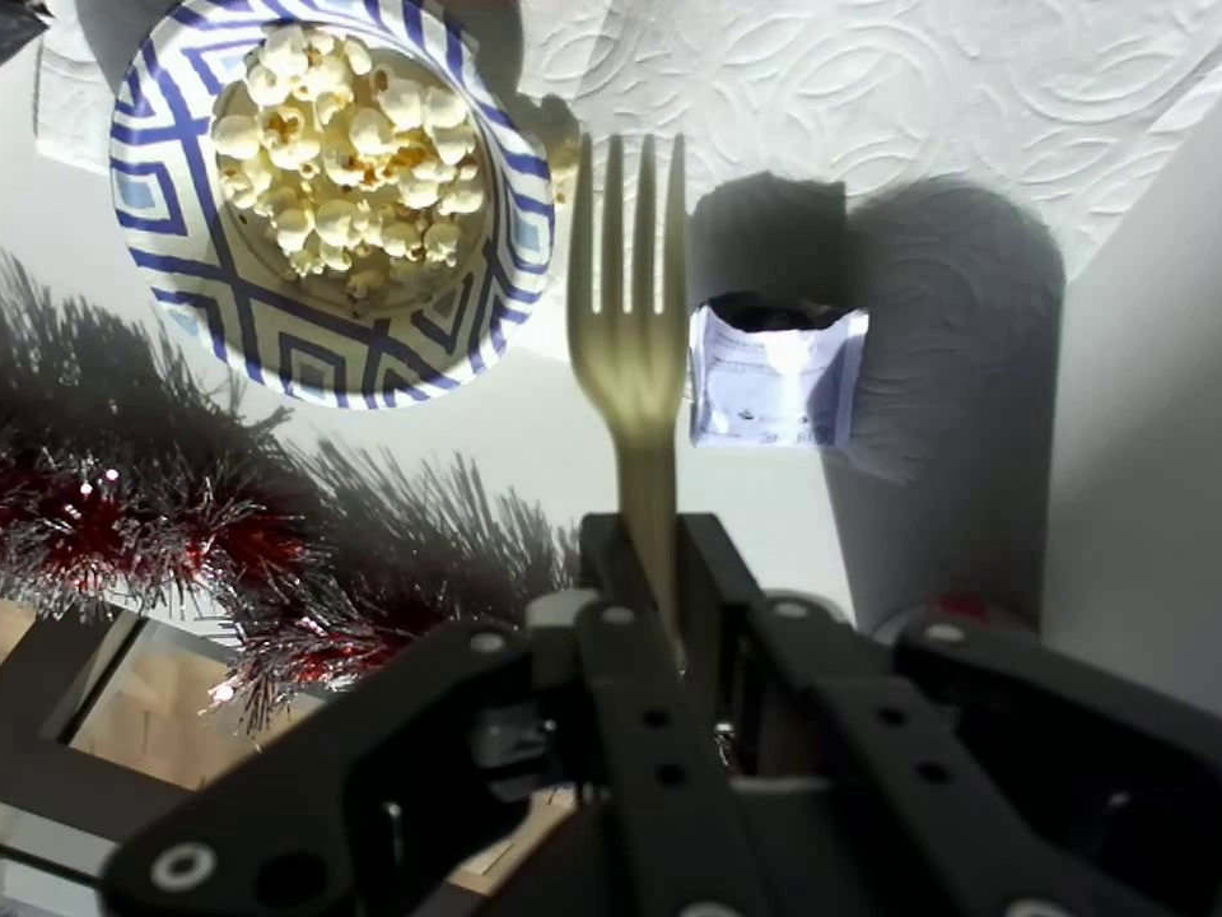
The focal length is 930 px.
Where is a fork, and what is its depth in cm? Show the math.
Location: (629, 371)
Edge pixels: (583, 392), (682, 392)
Apparent size = 682 - 583 = 99 px
Physical size ≈ 2.1 cm
Depth = focal length · physical size / apparent size = 930 · 2.1 / 99 = 19.7 cm
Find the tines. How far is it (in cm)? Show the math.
Location: (646, 229)
Edge pixels: (579, 385), (682, 385)
Apparent size = 682 - 579 = 103 px
Physical size ≈ 2.1 cm
Depth = focal length · physical size / apparent size = 930 · 2.1 / 103 = 19.0 cm
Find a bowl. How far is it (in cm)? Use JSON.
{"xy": [303, 363], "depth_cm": 35.8}
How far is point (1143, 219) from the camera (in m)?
0.306
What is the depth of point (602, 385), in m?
0.193
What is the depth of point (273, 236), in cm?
34.6
